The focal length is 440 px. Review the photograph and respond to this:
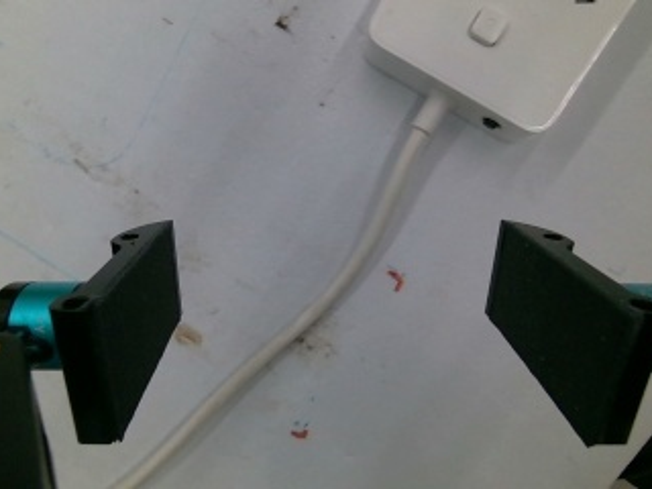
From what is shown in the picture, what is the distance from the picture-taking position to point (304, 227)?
0.22m

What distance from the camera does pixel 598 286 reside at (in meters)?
0.08

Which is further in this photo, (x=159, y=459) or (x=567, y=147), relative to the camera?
(x=159, y=459)

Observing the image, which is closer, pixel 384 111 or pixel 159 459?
pixel 384 111

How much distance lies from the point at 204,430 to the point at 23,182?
16.5 cm

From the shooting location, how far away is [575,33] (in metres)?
0.18

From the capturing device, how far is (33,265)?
0.23 m

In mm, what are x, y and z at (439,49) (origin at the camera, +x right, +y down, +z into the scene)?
(45, -79, 182)

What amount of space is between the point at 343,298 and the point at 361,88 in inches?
4.04

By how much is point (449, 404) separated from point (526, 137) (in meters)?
0.13

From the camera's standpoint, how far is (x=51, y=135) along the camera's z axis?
220mm

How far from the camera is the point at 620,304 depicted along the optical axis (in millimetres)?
73

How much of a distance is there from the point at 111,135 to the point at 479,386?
0.740 ft

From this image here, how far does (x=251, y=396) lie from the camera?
23.0cm

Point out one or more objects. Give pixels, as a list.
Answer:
- cord [363, 253]

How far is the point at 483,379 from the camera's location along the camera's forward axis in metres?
0.22

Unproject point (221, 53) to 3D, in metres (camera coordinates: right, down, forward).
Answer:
(-0.052, -0.094, 0.213)
